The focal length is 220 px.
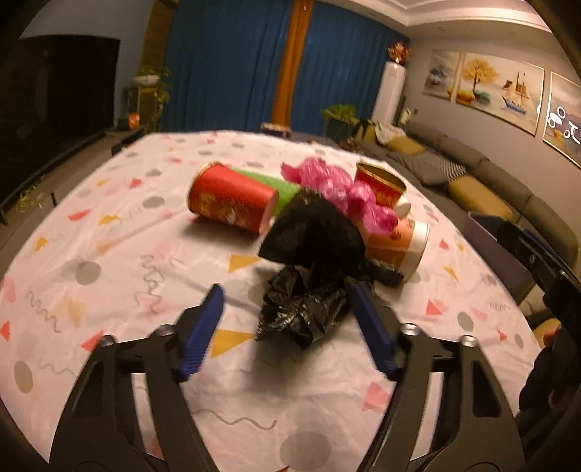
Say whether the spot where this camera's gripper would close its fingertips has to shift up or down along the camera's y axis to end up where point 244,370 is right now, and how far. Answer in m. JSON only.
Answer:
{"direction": "down", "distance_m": 0.058}

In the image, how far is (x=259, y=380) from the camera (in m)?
0.121

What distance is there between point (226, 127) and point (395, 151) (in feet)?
7.515

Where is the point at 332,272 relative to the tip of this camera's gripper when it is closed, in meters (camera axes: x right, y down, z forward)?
(0.033, -0.004, 0.032)

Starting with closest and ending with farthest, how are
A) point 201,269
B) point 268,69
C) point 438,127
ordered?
point 201,269 < point 438,127 < point 268,69

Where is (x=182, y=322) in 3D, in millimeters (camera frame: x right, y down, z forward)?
(-41, 36, 75)

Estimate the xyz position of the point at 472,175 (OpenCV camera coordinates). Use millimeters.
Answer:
(1759, -537, 1516)

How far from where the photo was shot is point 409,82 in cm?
246.6

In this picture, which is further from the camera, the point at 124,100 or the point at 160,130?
the point at 160,130

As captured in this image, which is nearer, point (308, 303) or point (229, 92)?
point (308, 303)

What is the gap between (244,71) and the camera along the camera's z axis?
2411mm

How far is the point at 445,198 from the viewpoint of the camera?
144.5 cm

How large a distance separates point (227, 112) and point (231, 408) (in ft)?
10.751

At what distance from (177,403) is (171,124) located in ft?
11.454

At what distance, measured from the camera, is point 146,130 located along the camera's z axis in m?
1.699

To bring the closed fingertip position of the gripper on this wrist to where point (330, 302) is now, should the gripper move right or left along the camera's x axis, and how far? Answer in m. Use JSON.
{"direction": "right", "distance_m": 0.028}

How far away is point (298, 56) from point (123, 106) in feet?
7.587

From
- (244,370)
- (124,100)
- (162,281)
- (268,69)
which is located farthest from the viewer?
(268,69)

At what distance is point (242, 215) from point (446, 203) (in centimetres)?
168.7

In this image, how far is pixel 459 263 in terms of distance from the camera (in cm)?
27.7

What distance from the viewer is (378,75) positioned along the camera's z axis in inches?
101.98

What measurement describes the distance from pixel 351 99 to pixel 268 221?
3.397 meters

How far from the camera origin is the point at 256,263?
21.0 centimetres

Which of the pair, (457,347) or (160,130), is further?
(160,130)

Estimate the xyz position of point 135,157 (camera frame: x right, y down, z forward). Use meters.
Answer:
(-0.327, -0.159, 0.372)

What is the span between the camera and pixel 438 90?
1955mm

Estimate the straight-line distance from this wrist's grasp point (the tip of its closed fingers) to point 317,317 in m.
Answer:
0.025
